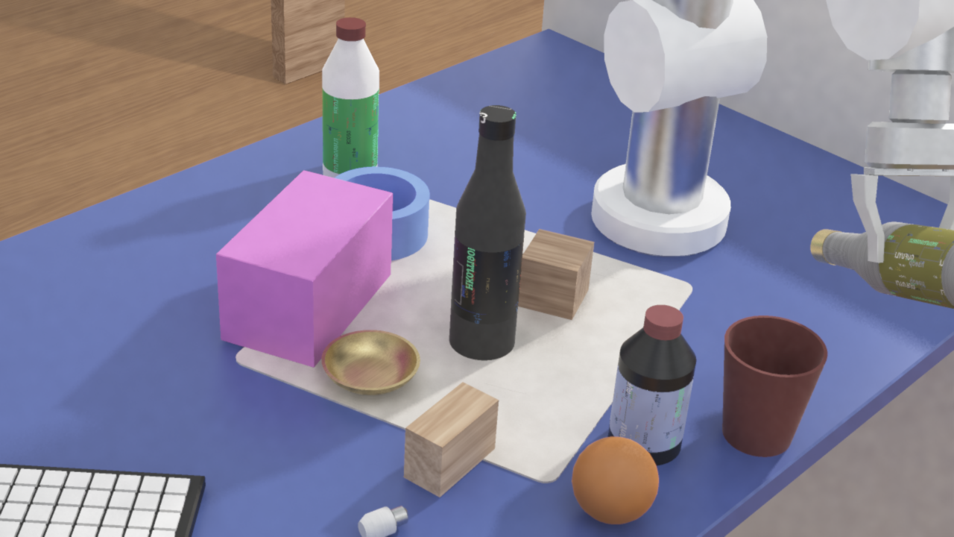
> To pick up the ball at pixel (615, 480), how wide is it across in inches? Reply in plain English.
Something like 2.6 inches.
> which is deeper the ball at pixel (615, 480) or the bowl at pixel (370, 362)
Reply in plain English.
The bowl is further.
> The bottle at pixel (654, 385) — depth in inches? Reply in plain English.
The camera is 43.4 inches from the bottle at pixel (654, 385).
